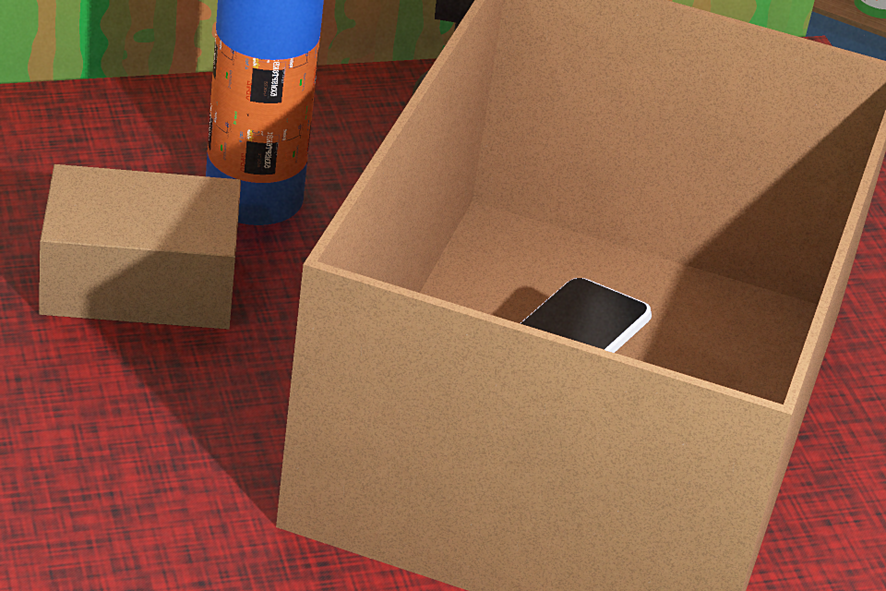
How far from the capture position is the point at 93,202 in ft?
5.498

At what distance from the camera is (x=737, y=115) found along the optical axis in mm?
1716

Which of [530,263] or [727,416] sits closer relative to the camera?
[727,416]

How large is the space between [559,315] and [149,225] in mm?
295

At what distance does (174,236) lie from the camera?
1.657m

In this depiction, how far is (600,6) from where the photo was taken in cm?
170.1

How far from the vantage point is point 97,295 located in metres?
1.668

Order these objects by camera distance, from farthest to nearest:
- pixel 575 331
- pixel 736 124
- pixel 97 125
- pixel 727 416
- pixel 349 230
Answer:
pixel 97 125 > pixel 736 124 > pixel 575 331 > pixel 349 230 > pixel 727 416

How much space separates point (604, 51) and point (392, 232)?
0.241 m

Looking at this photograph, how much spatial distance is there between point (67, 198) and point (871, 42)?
236.2cm

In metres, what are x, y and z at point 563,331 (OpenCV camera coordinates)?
(0.082, 0.025, 1.617)

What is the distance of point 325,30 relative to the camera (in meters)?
2.010

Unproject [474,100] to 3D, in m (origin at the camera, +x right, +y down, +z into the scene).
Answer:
(0.023, -0.143, 1.730)

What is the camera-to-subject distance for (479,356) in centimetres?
140.3

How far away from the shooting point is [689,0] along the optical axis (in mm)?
2097

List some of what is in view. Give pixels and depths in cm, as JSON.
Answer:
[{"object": "box", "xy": [138, 247], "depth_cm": 164.3}]

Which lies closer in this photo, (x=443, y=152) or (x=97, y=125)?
(x=443, y=152)

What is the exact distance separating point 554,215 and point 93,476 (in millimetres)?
448
